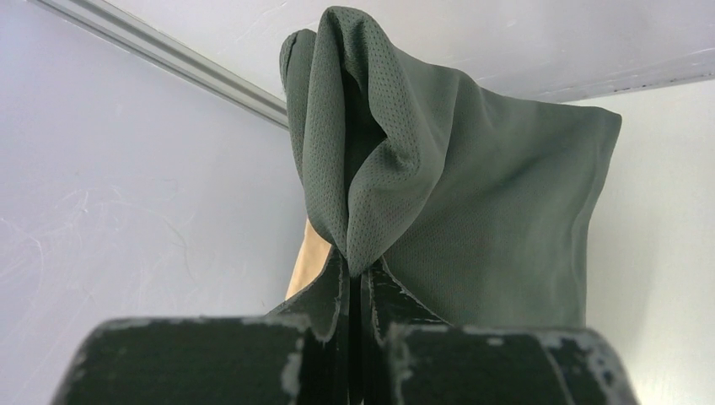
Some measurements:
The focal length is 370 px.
Q: what depth is the point at 157,375 at
Report lengths in millimeters.
A: 30 mm.
Q: Am I right that the point at 32,54 is closer to the camera than the grey shirt @ 472,186, or not?
A: Nope.
Q: Please tell me whether the point at 607,222 or the point at 101,258 is farther from the camera.
A: The point at 101,258.
Q: How far does the camera sit from the point at 153,89? Report lengths in millimeters.
A: 464 mm.
Q: What's the distance between the point at 558,24 and the grey shirt @ 472,186? Report lengths in millimeters.
A: 201 mm.
Q: By how much does the camera's distance to the point at 556,99 exceed its distance to the point at 558,24? Report lengths in millimeters.
A: 88 mm.
Q: Give an estimate of the distance between the point at 32,54 and the point at 153,89. Report lengths in millimeters.
A: 115 mm.
Q: How far is the point at 556,99 to the point at 157,375? Report lengths in millimeters.
A: 432 mm.
